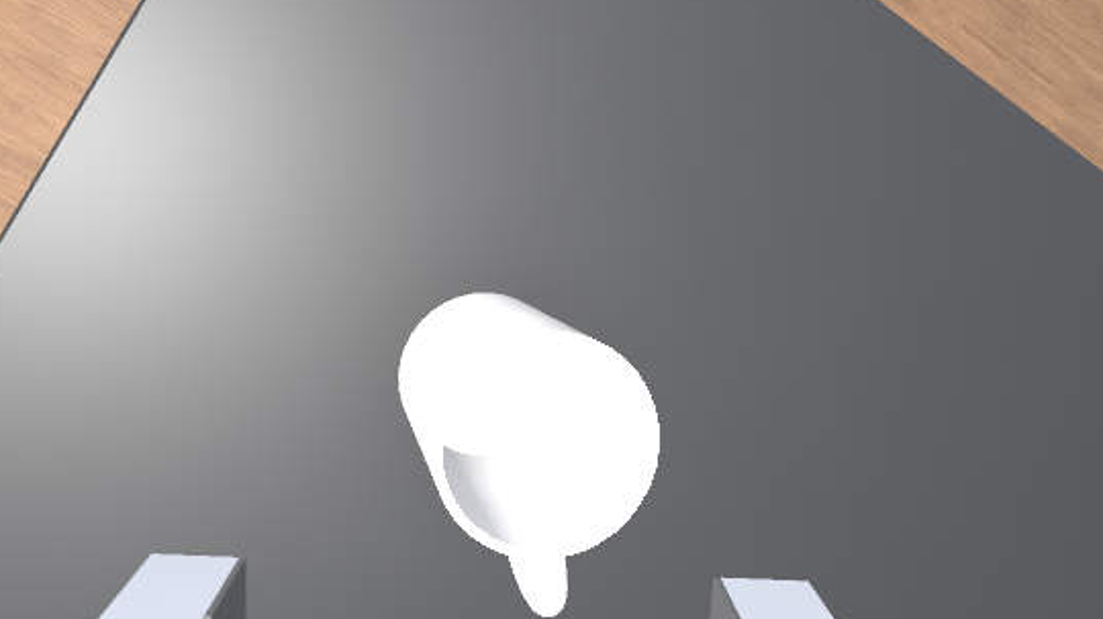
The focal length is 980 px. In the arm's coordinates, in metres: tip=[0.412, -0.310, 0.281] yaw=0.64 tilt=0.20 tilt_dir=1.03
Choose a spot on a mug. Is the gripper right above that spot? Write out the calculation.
Mug: pixel (528, 434)
Where the gripper would land: (376, 347)
Gap right in the image ≈ 0.062 m
Gap up in the image ≈ -0.034 m
Image right, in the arm's axes = (cos(yaw), sin(yaw)) = (cos(0.64), sin(0.64)) = (0.802, 0.597)
Image up, in the arm's axes = (-sin(yaw), cos(yaw)) = (-0.597, 0.802)
Move = gap right × image right + gap up × image up = 0.062 × (0.802, 0.597) + (-0.034) × (-0.597, 0.802) = (0.070, 0.010) m
Target = tip + move = (0.412, -0.310) + (0.070, 0.010) = (0.482, -0.300) m
Distance to move = √(0.070² + 0.010²) = 0.071 m
Lined up (within 0.02 m)? 0.071 ≥ 0.02, so no
